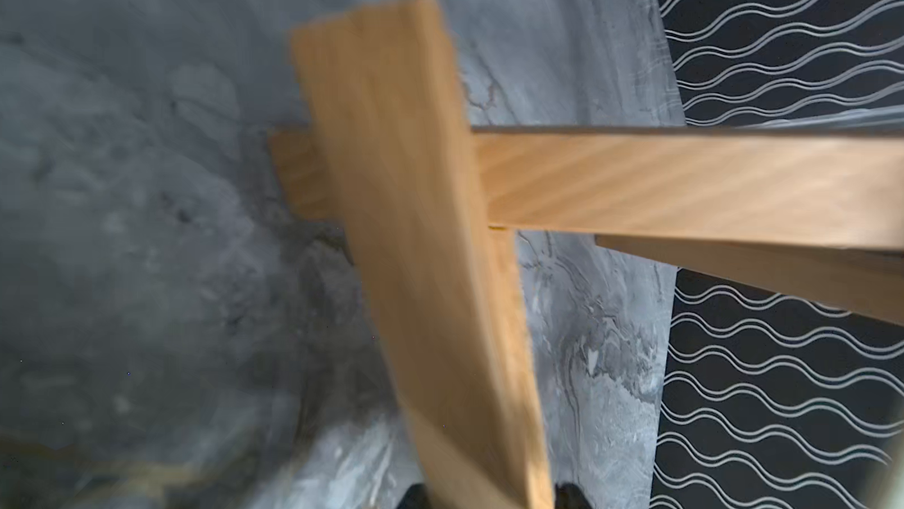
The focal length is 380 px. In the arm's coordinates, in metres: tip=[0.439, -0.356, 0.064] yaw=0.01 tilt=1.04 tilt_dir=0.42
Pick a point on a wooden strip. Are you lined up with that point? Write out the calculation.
Wooden strip: pixel (391, 131)
Going straight down, the gripper lands at: (379, 456)
Error right in the image: about -0.034 m, ignoring height (the point only appears right of the landing spot because of the viewpoint)
Error up in the image: about 0.076 m
Image right, in the arm's axes = (cos(yaw), sin(yaw)) = (cos(0.01), sin(0.01)) = (1.000, 0.010)
Image up, in the arm's axes = (-sin(yaw), cos(yaw)) = (-0.010, 1.000)
Move = error right * image right + error up * image up = -0.034 * (1.000, 0.010) + 0.076 * (-0.010, 1.000) = (-0.035, 0.076) m
Goal = tip + move = (0.439, -0.356) + (-0.035, 0.076) = (0.404, -0.280) m
Length of the move = sqrt((-0.035)^2 + 0.076^2) = 0.084 m
Lined up (within 0.02 m)? 0.084 >= 0.02, so no
